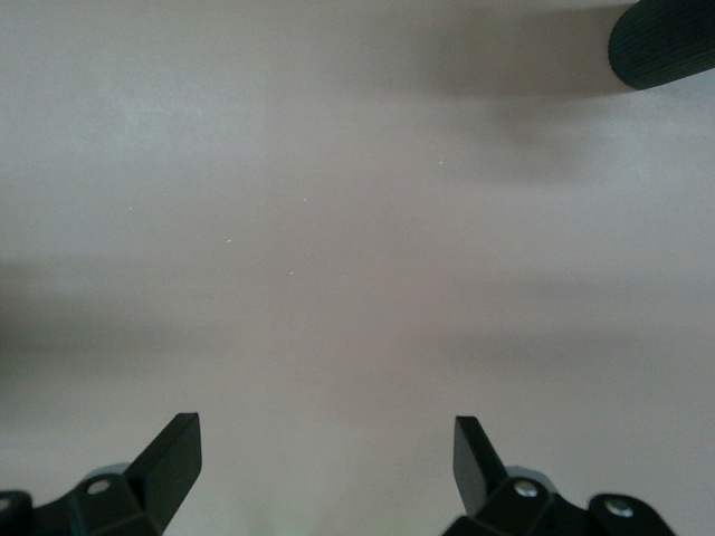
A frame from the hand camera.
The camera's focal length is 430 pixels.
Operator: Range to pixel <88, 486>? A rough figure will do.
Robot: 12 centimetres
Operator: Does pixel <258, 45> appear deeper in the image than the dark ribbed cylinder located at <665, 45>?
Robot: yes
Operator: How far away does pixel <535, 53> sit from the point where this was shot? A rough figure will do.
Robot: 50 centimetres
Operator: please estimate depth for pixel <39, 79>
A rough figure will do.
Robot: 52 centimetres
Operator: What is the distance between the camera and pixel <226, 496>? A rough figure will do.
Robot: 63 centimetres
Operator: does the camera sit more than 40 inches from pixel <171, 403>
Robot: no
